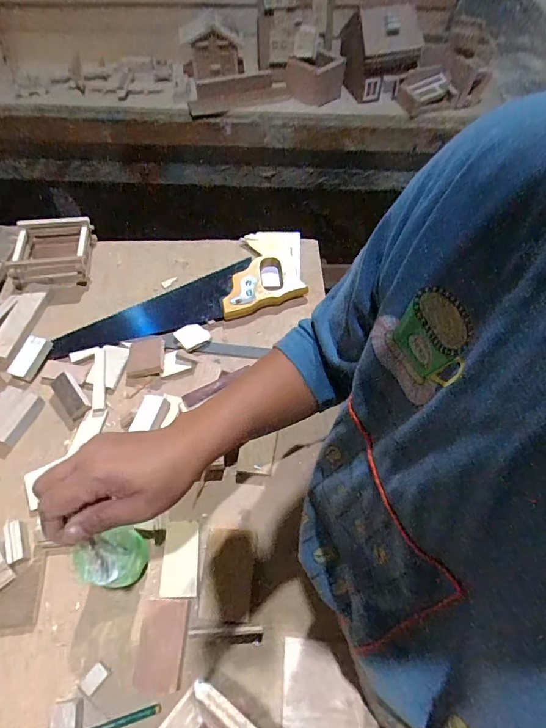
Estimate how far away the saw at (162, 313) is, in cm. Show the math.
Edges: (51, 346), (249, 264)
Real size ≈ 34.0 cm
Size in the image = √((249 − 51)² + (346 − 264)²) = 214 px
Focal length ≈ 420 px
Distance = focal length × real size ÷ size in the image = 420 × 34.0 ÷ 214 = 66.7 cm
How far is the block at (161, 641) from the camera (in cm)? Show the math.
Edges: (167, 599), (154, 695)
Real size ≈ 9.8 cm
Size in the image = √((167 − 154)² + (695 − 599)²) = 97 px
Distance = focal length × real size ÷ size in the image = 420 × 9.8 ÷ 97 = 42.4 cm
